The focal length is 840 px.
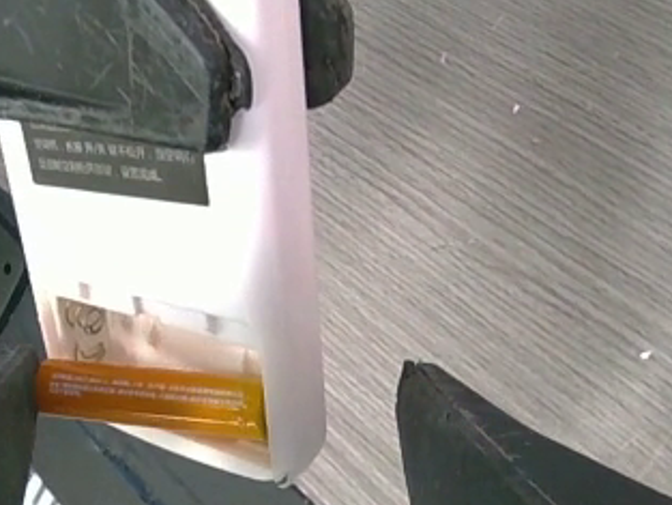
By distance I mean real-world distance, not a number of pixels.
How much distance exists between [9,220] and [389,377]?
0.748 feet

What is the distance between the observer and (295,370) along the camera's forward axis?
5.05 inches

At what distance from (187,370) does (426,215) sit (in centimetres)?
20.0

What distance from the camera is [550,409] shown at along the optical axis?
0.299m

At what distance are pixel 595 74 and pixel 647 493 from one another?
22.8 centimetres

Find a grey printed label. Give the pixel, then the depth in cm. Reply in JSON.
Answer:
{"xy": [117, 162], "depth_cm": 12.1}

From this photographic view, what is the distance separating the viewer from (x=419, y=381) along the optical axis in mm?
137

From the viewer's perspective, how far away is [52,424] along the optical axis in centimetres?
41.2

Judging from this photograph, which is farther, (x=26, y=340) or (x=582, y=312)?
(x=26, y=340)

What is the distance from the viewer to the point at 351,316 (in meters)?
0.337

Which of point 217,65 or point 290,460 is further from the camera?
point 290,460

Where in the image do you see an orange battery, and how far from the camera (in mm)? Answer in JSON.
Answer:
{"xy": [155, 398], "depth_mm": 132}

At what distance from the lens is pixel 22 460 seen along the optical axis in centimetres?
13.3

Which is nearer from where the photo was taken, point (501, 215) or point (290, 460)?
point (290, 460)

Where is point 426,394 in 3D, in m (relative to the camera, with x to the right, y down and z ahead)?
(0.013, 0.022, 0.131)

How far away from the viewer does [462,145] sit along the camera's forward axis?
1.038ft

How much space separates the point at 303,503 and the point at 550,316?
0.416ft

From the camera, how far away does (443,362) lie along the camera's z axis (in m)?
0.318

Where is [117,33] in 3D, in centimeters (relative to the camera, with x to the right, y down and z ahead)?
(-2.7, -2.7, 10.1)
